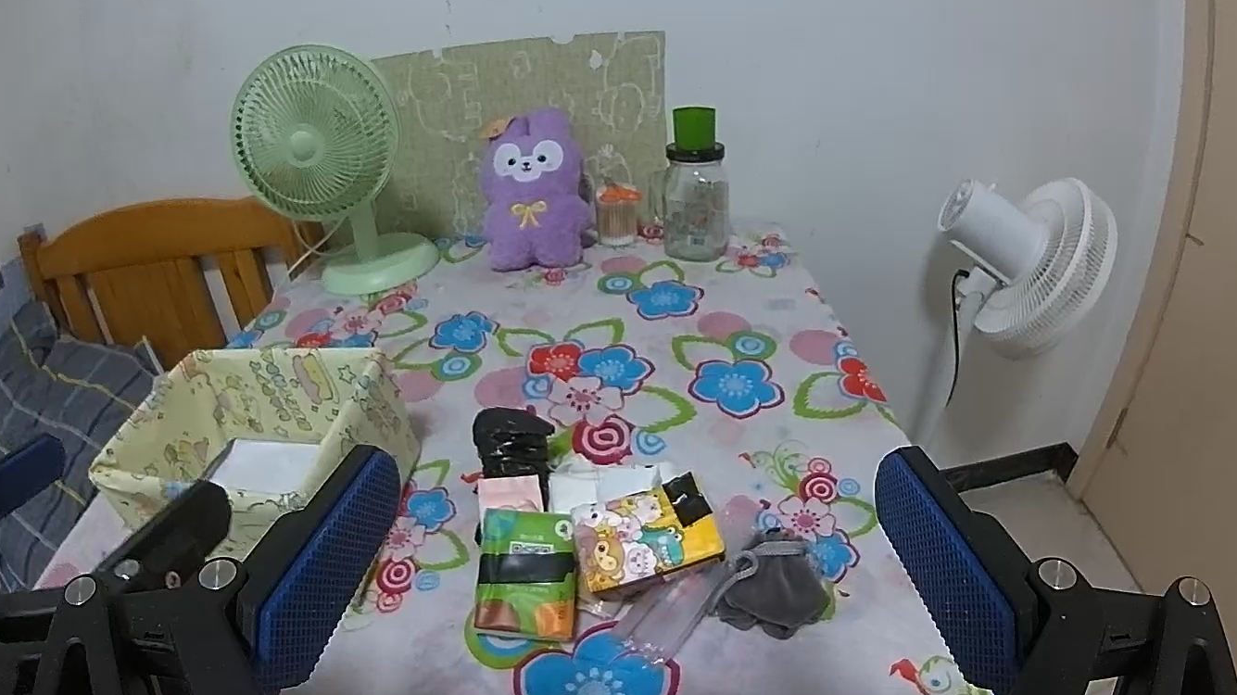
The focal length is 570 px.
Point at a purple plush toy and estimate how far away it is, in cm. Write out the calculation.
Position in the image: (536, 215)
Opposite edges: (485, 193), (578, 185)
Size in the image = sqrt((578 - 485)^2 + (193 - 185)^2) = 93 px
Physical size ≈ 12.2 cm
Distance from the camera = focal length * physical size / size in the image = 570 * 12.2 / 93 = 74.8 cm
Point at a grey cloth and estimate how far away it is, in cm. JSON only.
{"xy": [773, 591], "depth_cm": 26.4}
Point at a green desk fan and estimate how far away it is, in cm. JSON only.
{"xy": [315, 131], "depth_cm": 54.5}
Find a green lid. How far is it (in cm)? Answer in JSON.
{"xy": [690, 122], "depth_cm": 65.4}
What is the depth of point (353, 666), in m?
0.243
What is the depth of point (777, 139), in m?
0.800
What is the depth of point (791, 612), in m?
0.257
